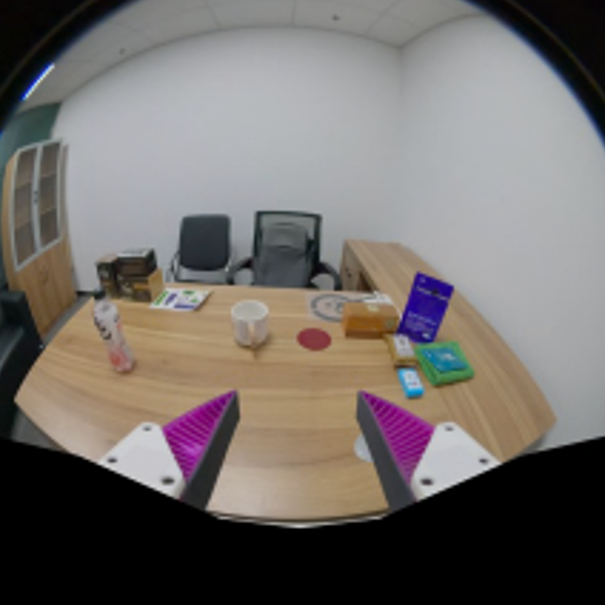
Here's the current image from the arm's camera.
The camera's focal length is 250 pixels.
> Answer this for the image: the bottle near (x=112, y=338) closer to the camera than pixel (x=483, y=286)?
Yes
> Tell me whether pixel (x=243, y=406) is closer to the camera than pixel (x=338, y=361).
Yes
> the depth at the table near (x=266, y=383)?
I'd estimate 0.512 metres.
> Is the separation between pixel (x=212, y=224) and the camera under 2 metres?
Yes
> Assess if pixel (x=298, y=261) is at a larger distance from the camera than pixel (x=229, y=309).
Yes
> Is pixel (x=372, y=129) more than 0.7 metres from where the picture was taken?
Yes
